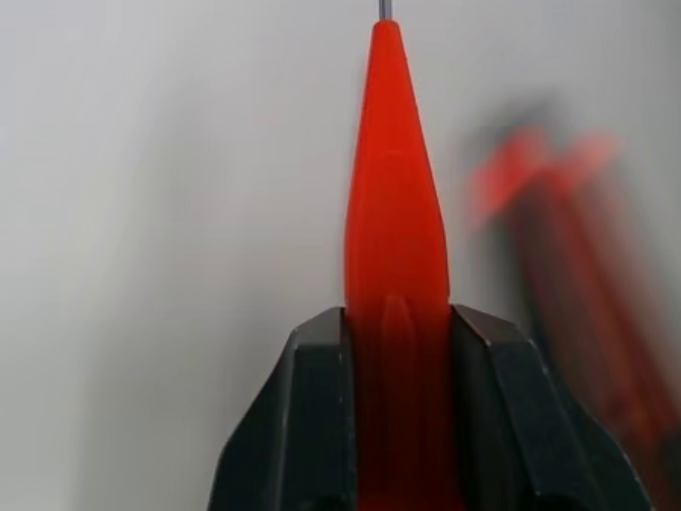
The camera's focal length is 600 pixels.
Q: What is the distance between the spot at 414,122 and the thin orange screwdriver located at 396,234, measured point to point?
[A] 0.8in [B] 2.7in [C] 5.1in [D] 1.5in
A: [A] 0.8in
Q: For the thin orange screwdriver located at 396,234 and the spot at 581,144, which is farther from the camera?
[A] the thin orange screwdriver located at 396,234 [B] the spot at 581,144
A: [B] the spot at 581,144
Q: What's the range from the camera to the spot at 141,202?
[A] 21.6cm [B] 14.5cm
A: [B] 14.5cm
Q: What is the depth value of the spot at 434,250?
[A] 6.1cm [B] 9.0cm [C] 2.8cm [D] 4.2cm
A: [B] 9.0cm
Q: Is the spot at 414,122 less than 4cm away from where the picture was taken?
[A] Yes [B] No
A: [B] No
